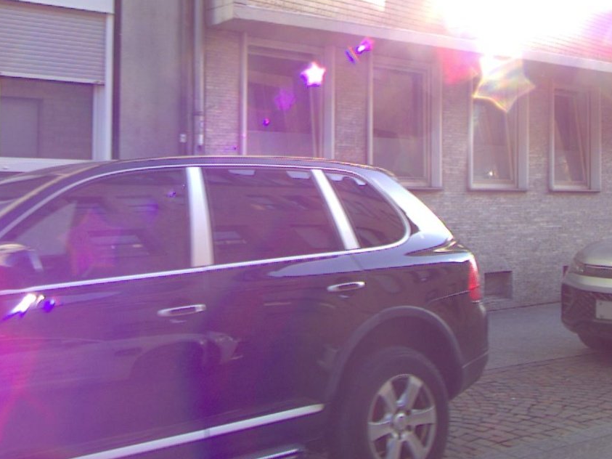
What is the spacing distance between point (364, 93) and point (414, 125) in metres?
1.31

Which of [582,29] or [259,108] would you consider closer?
[582,29]

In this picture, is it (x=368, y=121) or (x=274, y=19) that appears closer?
(x=274, y=19)

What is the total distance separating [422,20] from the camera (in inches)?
351

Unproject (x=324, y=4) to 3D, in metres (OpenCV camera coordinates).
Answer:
(0.19, -2.32, 7.63)

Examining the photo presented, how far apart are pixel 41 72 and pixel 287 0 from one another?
268 centimetres

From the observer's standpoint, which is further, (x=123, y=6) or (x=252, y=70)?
(x=252, y=70)

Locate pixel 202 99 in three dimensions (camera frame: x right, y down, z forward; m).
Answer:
(-1.00, -1.22, 6.83)

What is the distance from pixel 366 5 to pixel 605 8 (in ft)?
16.4

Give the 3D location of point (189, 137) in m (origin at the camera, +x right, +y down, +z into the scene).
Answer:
(-1.13, -0.84, 6.75)

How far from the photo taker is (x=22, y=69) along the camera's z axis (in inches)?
226

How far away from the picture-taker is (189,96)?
21.9 ft

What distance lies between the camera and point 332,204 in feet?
12.4

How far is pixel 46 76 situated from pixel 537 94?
23.5 feet

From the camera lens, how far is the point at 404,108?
30.9ft

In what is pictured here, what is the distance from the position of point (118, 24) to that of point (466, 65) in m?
4.93

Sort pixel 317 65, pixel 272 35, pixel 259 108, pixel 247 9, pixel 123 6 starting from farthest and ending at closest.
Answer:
pixel 259 108 → pixel 317 65 → pixel 272 35 → pixel 247 9 → pixel 123 6

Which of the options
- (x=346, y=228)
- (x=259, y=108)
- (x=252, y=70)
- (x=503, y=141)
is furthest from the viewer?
(x=259, y=108)

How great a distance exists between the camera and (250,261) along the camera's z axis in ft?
11.0

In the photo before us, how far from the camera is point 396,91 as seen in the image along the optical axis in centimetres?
929

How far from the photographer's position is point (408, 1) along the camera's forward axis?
8.65 m

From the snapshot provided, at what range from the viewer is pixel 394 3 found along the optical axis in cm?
847

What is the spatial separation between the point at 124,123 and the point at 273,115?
5.95m
